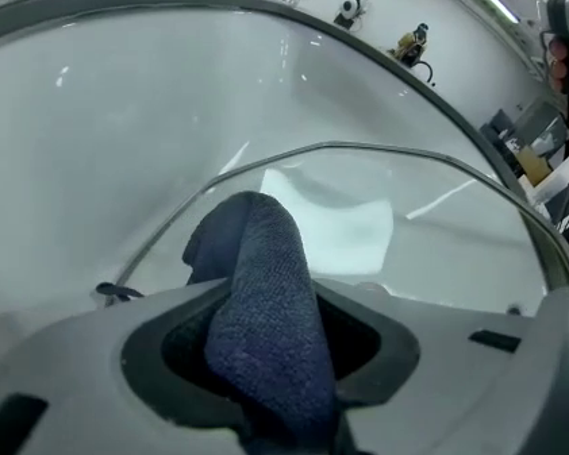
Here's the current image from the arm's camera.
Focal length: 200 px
Find the distance between point [322, 3] and the camera. Report lengths in meters.
2.50m
Which of point [429, 128] and point [411, 66] is at the front, depth-wise?
point [429, 128]
Tell me the distance from the viewpoint to point [445, 84]. Report lengths in meters.
2.80m
Depth estimate for point [411, 62], please. Report lengths in meters.
2.27m
